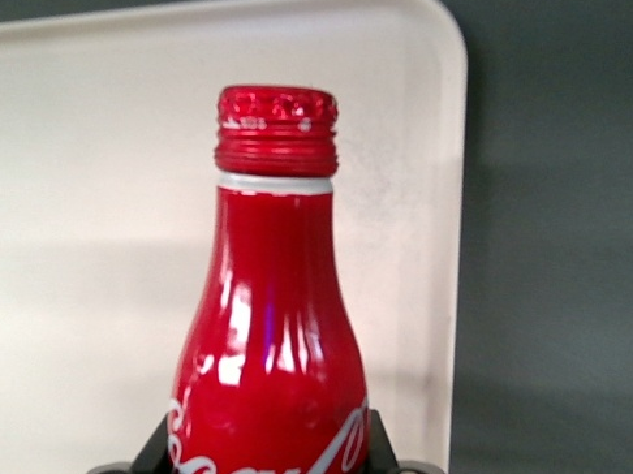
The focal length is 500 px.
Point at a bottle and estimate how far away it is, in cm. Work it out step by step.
Position in the image: (267, 417)
Edge pixels: (190, 330), (351, 330)
Size in the image = 351 - 190 = 161 px
Real size: about 3.6 cm
Depth = focal length * real size / size in the image = 500 * 3.6 / 161 = 11.2 cm
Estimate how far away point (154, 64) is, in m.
0.247
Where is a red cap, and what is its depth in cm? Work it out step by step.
Position in the image: (275, 128)
Edge pixels: (219, 131), (334, 131)
Size in the image = 334 - 219 = 115 px
Real size: about 2.4 cm
Depth = focal length * real size / size in the image = 500 * 2.4 / 115 = 10.4 cm
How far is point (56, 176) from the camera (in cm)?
26.8
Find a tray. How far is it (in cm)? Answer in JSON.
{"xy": [47, 176], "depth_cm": 27.0}
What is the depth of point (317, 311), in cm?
10.5
